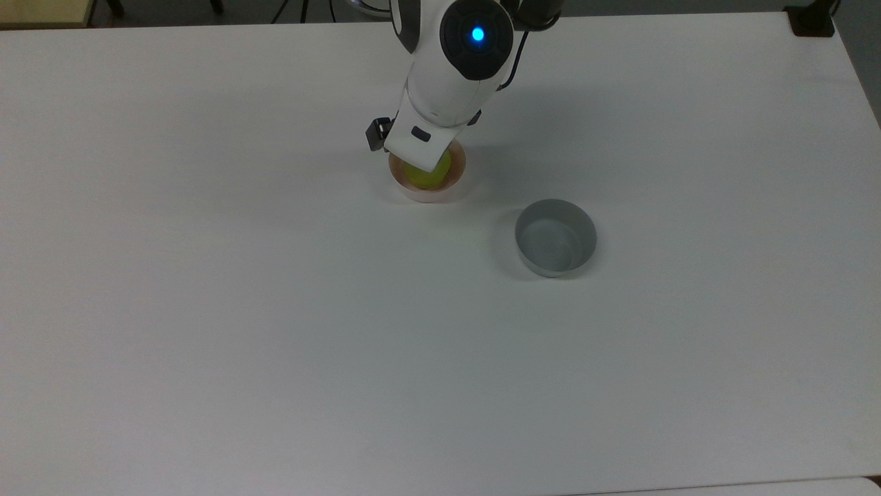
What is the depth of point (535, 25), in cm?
63.6
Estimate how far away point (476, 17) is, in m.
0.543
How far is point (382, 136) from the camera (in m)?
0.773
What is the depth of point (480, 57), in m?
0.547
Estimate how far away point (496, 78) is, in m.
0.568
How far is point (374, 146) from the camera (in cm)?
81.0
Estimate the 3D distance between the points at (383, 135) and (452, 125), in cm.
13.0
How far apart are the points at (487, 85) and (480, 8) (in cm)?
6.6
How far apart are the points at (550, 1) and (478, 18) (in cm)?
11.0
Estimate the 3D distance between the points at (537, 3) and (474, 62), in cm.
12.0
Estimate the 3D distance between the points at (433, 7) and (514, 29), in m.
0.123
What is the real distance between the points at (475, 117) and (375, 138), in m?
0.133
